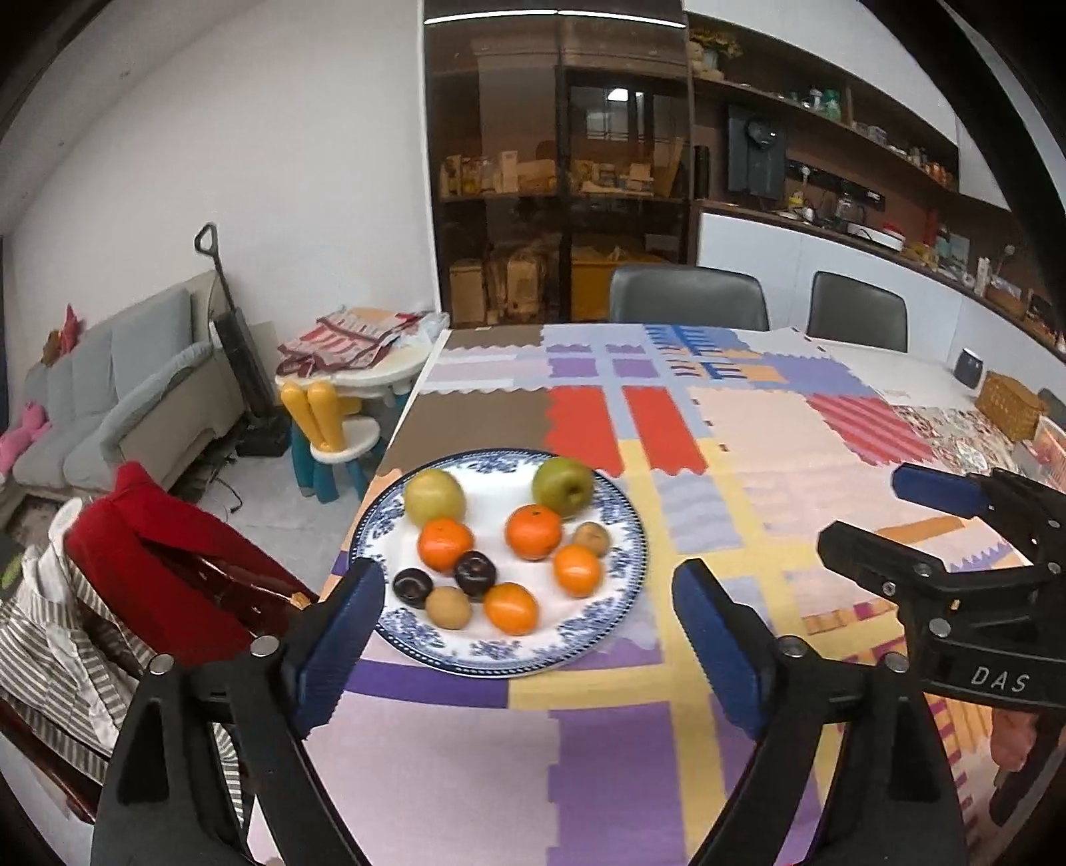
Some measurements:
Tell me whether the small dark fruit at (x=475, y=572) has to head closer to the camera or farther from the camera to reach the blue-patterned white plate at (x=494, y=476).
Farther.
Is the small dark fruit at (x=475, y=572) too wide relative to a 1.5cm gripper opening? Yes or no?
Yes.
